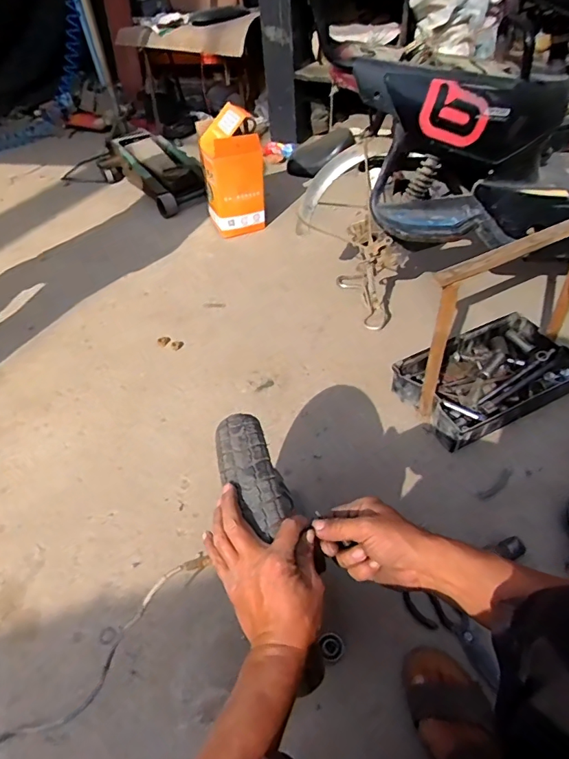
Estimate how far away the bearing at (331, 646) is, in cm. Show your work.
Endpoints: (332, 632), (332, 663)
Actual size ≈ 4.8 cm
Size in the image = 663 - 632 = 31 px
Focal length ≈ 470 px
Distance from the camera = focal length · actual size / size in the image = 470 · 4.8 / 31 = 72.8 cm
